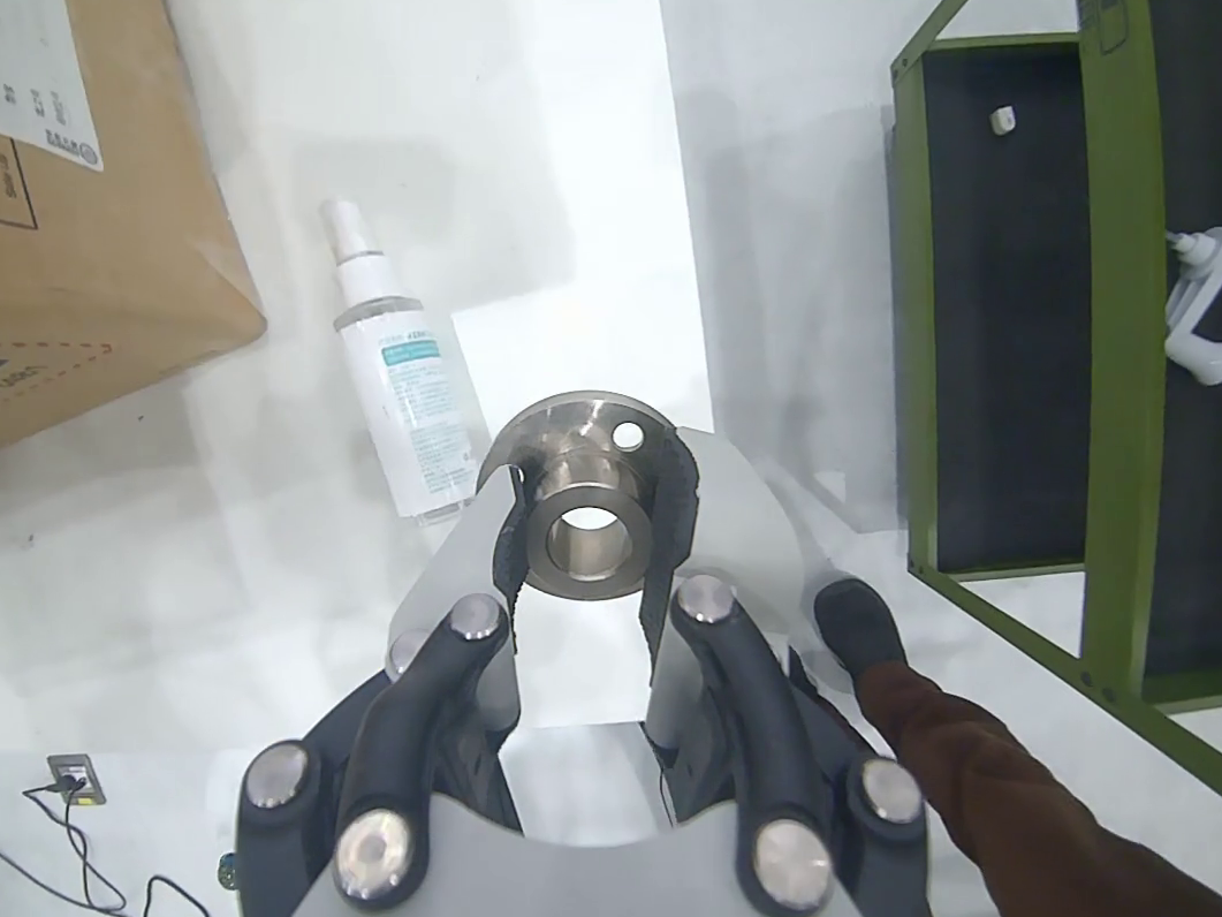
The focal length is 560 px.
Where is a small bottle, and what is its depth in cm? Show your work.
Pixel: (419, 431)
Edges: (351, 372), (438, 342)
Span in the image = sqrt((438 - 351)^2 + (372 - 342)^2) = 92 px
Actual span ≈ 3.8 cm
Depth = focal length * actual span / span in the image = 560 * 3.8 / 92 = 23.1 cm
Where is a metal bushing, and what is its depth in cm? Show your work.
Pixel: (584, 448)
Edges: (552, 593), (584, 392)
Span in the image = sqrt((584 - 552)^2 + (593 - 392)^2) = 204 px
Actual span ≈ 4.9 cm
Depth = focal length * actual span / span in the image = 560 * 4.9 / 204 = 13.5 cm
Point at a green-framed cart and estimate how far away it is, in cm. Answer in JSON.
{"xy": [993, 274], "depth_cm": 65.7}
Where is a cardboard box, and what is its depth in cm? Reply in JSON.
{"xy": [42, 287], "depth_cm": 15.5}
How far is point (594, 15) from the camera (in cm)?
22.3
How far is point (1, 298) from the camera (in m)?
0.142
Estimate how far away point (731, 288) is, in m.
0.812
